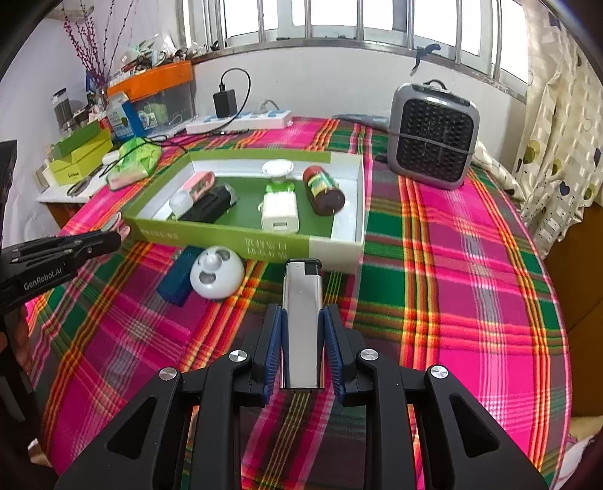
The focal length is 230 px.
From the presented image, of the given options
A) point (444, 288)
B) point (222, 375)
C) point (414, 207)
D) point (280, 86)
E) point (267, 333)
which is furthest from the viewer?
point (280, 86)

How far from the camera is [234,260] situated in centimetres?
17.7

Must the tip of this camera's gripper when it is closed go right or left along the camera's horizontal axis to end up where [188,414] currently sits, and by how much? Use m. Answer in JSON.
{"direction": "left", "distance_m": 0.041}

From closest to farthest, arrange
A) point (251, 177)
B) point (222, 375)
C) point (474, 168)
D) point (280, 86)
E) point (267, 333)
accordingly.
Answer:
point (222, 375), point (267, 333), point (251, 177), point (474, 168), point (280, 86)

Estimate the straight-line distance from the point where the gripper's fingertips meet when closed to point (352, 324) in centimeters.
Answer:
4.6

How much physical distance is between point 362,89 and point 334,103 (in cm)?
9.1

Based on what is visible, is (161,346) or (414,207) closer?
(161,346)

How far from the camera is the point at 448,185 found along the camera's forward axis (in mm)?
259

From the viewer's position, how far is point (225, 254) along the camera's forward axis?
17.7 centimetres

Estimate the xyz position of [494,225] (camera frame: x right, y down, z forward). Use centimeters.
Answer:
(25.4, -3.7, 22.3)

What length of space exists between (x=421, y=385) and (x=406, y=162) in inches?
10.84

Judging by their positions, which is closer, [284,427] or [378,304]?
[284,427]

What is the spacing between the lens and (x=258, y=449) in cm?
9.8

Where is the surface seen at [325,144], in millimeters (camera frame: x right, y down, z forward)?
(45, -187, 368)

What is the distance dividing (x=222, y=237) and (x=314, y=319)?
0.10 metres

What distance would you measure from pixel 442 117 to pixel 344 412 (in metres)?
0.31

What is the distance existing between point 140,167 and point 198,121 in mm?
238

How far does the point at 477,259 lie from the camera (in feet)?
0.61

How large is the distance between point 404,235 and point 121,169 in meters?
0.43

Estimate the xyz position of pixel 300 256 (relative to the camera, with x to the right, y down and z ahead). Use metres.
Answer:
(0.001, 0.002, 0.178)

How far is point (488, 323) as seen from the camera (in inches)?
5.51

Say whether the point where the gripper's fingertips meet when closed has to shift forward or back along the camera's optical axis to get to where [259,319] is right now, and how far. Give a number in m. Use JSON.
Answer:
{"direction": "forward", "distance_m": 0.030}

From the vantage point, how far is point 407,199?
0.25 m

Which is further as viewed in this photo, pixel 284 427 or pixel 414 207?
pixel 414 207

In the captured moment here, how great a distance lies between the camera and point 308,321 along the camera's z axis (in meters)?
0.12

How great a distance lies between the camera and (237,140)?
15.72 inches

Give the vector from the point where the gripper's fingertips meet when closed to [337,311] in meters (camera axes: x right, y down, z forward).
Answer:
(0.017, -0.008, -0.020)
